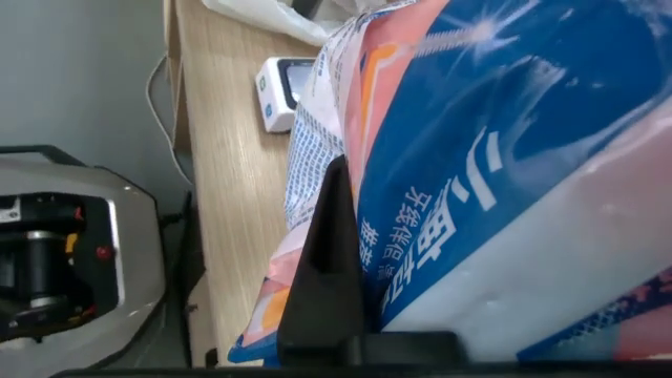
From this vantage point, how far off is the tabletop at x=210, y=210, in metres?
Roughly 0.420 m.

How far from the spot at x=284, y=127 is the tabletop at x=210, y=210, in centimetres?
About 15.3 cm apart.

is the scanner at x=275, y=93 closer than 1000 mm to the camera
yep

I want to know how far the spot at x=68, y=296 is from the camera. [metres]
It's 0.760 m away.

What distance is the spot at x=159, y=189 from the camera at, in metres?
Its depth is about 1.088 m.

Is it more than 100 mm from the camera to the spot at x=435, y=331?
nope

